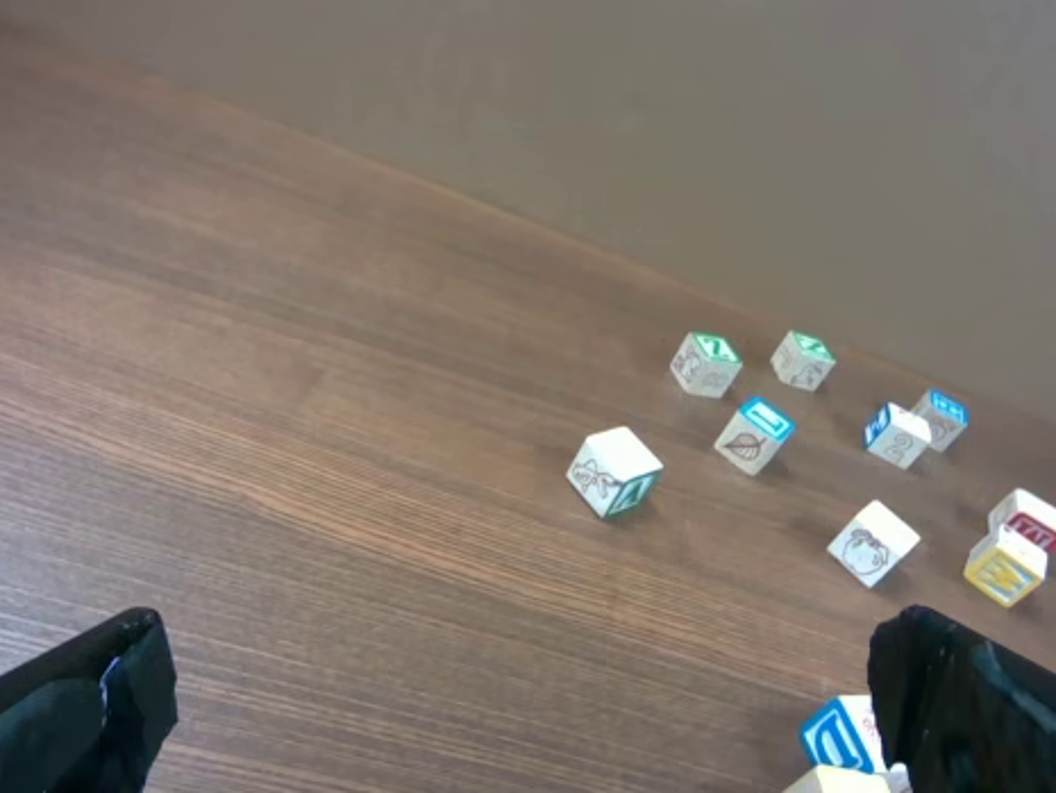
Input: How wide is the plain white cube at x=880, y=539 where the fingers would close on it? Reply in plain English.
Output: Probably around 1.5 inches.
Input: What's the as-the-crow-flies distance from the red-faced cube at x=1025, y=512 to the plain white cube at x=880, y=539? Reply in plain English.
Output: About 6.0 inches.
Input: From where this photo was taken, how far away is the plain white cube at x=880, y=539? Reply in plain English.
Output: 15.4 inches or so.
